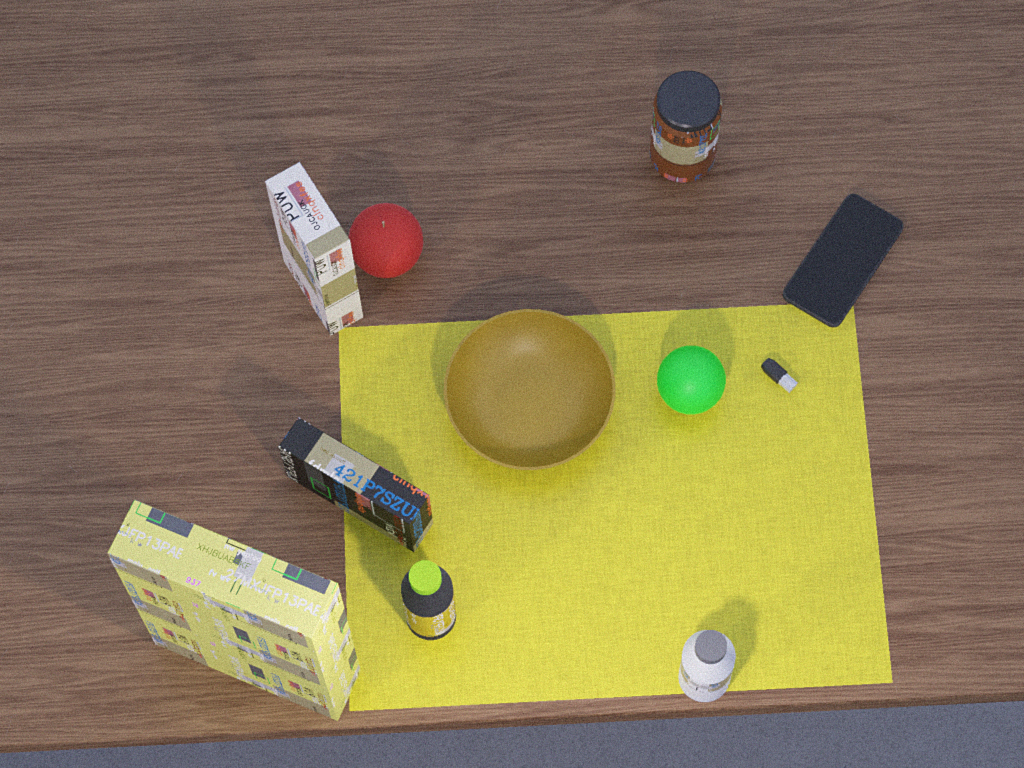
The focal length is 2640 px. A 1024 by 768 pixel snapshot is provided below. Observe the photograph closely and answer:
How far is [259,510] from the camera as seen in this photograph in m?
2.640

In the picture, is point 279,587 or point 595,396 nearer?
point 279,587

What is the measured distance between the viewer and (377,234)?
2669 millimetres

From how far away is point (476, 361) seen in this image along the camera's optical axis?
2673 mm

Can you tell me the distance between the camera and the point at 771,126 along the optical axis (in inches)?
109.56

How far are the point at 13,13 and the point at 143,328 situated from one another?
398 mm

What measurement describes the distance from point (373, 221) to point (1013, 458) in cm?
68.6

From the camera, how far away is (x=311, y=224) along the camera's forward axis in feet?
8.311

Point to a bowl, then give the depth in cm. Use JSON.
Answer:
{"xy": [529, 389], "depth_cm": 267.7}

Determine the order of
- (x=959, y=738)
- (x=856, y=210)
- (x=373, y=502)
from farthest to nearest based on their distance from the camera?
(x=959, y=738) → (x=856, y=210) → (x=373, y=502)

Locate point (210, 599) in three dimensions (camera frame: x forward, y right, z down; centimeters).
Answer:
(230.5, -26.3, 18.8)

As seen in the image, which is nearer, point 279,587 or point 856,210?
point 279,587

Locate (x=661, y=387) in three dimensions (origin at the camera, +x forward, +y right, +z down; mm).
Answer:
(2632, 149, 3)

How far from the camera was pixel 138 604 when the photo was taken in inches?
96.53

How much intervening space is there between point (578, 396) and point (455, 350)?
0.134 metres

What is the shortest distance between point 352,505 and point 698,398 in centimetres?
35.8

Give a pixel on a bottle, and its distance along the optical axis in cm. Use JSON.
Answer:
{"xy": [428, 601], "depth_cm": 248.7}

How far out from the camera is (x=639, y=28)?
2826 mm

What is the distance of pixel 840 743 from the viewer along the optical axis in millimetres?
3418
